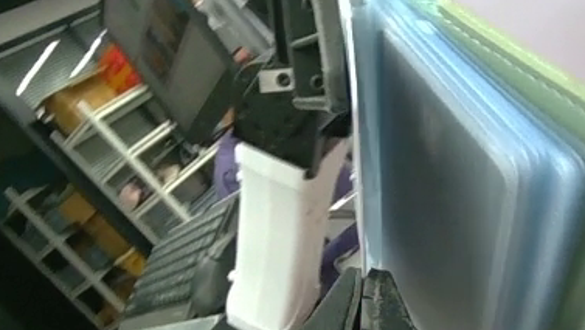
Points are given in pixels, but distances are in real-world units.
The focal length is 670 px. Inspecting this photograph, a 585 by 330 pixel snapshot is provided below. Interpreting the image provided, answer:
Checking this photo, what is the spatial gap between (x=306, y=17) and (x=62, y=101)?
179.34 inches

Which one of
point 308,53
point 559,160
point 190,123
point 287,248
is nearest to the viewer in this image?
point 559,160

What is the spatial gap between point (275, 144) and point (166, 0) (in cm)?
31.6

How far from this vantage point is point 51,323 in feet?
15.131

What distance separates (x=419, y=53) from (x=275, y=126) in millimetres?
275

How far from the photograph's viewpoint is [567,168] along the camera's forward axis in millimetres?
90

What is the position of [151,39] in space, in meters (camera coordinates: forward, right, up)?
(0.774, -0.151, 0.137)

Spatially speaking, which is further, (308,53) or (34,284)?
(34,284)

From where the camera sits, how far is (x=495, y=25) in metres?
0.652

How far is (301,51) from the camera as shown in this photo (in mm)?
263

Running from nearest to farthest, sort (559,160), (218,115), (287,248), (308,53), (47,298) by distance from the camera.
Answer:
(559,160) → (308,53) → (287,248) → (218,115) → (47,298)

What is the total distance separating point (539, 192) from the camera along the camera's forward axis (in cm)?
9.3

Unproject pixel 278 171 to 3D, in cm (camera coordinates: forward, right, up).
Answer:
(41.7, -0.7, -0.4)

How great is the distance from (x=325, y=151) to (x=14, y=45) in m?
4.803

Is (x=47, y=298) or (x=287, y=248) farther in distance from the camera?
(x=47, y=298)

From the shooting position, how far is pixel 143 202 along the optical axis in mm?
4660

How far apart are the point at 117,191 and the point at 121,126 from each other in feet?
1.428

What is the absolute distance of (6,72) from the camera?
469.5cm

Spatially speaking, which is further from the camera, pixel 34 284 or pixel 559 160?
pixel 34 284

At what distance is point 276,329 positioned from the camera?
1.634ft

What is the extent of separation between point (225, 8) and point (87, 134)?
4015mm

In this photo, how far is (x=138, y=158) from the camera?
15.165ft

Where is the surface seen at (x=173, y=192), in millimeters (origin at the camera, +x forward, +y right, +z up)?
(4620, -771, -192)
